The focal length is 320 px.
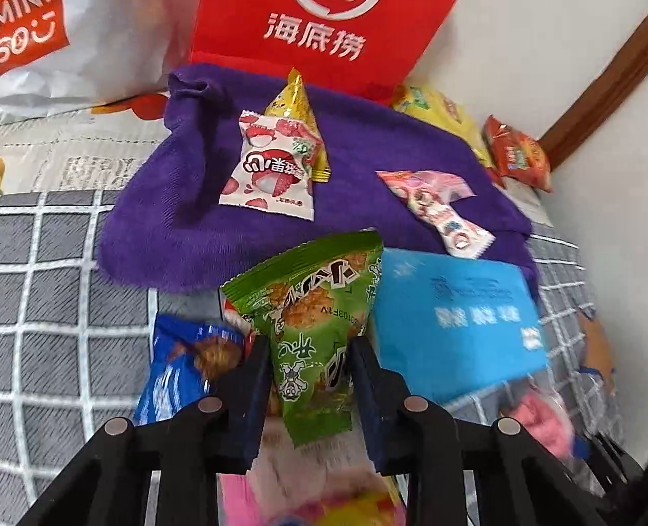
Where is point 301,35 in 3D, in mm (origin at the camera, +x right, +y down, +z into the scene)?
(-19, -212, 238)

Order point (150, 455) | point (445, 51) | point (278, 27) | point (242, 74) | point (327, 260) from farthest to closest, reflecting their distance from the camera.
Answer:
point (445, 51), point (242, 74), point (278, 27), point (327, 260), point (150, 455)

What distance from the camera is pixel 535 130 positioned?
519 mm

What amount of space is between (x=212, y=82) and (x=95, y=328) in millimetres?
206

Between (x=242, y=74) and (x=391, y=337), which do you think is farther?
(x=242, y=74)

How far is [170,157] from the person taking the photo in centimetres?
16.4

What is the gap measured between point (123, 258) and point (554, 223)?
2.476 feet

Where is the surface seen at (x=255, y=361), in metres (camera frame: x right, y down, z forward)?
(-0.022, 0.032, 0.099)

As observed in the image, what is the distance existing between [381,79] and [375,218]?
16.4 centimetres

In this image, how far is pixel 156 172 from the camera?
158 millimetres

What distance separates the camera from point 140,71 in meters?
0.216

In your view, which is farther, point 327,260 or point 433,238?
point 433,238

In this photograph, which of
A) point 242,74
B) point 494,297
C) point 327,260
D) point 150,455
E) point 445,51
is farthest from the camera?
point 445,51

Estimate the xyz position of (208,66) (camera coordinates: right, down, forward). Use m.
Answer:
(-0.104, -0.180, 0.234)

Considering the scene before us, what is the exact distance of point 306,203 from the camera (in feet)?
0.743

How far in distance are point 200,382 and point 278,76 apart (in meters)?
0.278

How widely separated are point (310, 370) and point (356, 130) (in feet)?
0.910

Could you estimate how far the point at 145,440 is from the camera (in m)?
0.063

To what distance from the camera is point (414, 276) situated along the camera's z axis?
0.523ft

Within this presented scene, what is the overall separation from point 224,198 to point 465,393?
192mm

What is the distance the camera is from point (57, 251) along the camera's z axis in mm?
138

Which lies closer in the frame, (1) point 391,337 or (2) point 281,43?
(1) point 391,337

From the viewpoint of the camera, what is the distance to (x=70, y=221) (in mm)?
149
